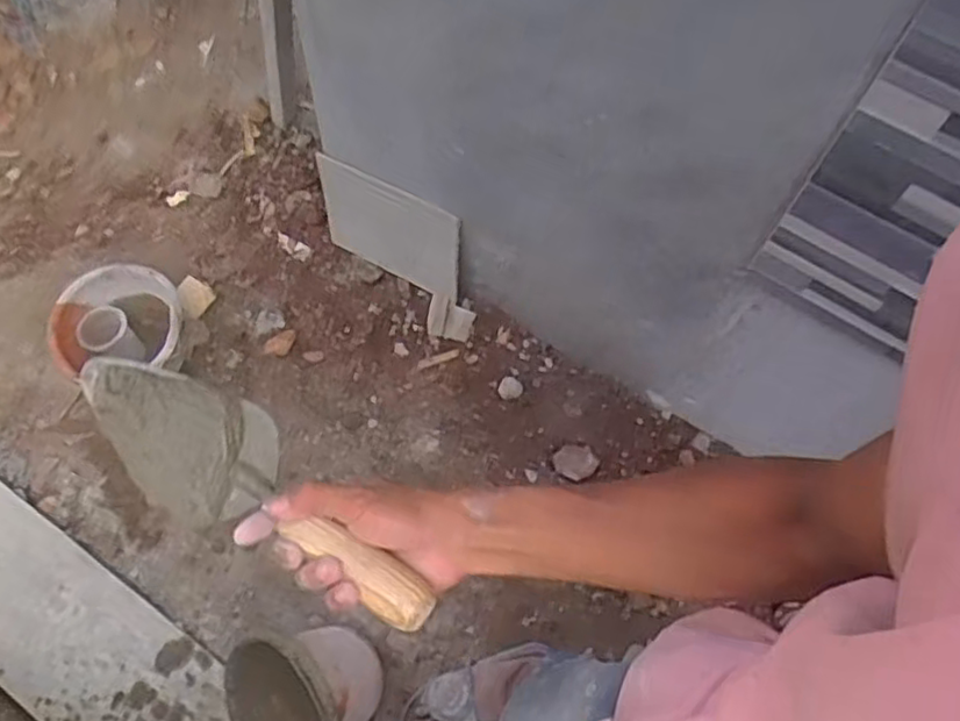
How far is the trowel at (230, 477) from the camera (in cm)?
55.0
